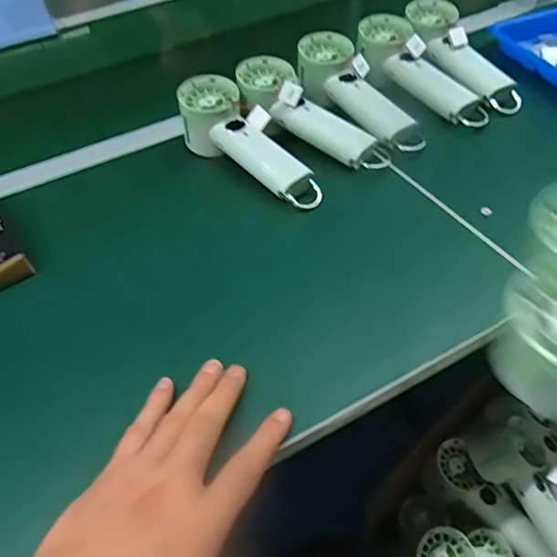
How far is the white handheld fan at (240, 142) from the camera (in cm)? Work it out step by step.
Edges: (179, 85), (314, 209)
Physical size ≈ 18.8 cm
Size in the image = √((314 - 179)² + (209 - 85)²) = 183 px
Focal length ≈ 510 px
Depth = focal length × physical size / size in the image = 510 × 18.8 / 183 = 52.4 cm
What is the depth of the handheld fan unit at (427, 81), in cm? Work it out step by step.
Edges: (369, 15), (474, 127)
Physical size ≈ 18.1 cm
Size in the image = √((474 - 369)² + (127 - 15)²) = 154 px
Depth = focal length × physical size / size in the image = 510 × 18.1 / 154 = 59.9 cm
